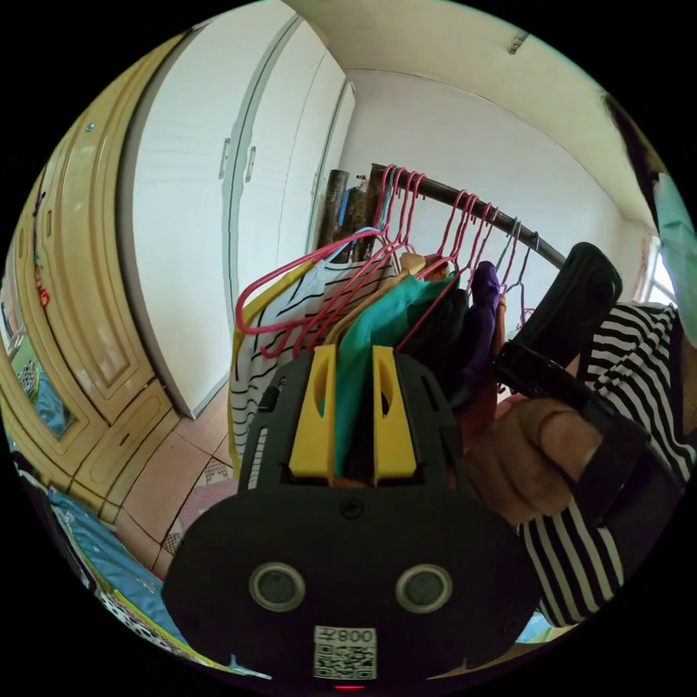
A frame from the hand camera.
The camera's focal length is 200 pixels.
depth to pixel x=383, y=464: 6cm
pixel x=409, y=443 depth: 7cm
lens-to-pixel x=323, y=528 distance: 4cm
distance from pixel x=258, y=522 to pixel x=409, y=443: 6cm
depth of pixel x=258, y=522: 4cm
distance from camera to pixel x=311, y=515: 4cm
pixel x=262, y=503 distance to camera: 5cm
